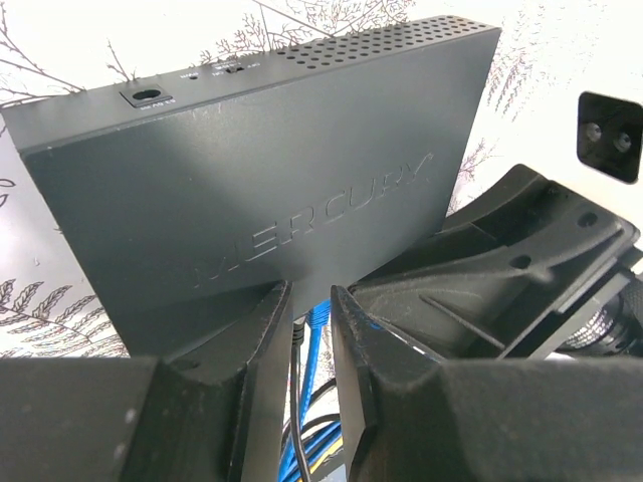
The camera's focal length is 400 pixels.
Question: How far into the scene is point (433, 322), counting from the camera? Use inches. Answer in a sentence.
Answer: Point (433, 322) appears at a camera distance of 7.7 inches.

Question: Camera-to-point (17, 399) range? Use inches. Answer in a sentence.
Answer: In camera coordinates, point (17, 399) has a depth of 1.2 inches.

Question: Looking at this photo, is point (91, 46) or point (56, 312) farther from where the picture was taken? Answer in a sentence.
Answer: Given point (91, 46) and point (56, 312), the farther one from the lens is point (56, 312).

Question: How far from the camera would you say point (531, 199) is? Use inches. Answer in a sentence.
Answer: Point (531, 199) is at a depth of 8.1 inches.

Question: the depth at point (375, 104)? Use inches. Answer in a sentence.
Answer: From the lens, point (375, 104) is about 5.0 inches away.

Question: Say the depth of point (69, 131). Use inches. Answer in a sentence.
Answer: Along the camera's viewing axis, point (69, 131) is 3.2 inches out.

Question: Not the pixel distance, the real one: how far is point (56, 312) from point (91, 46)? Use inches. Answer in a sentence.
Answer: Point (56, 312) and point (91, 46) are 3.2 inches apart.

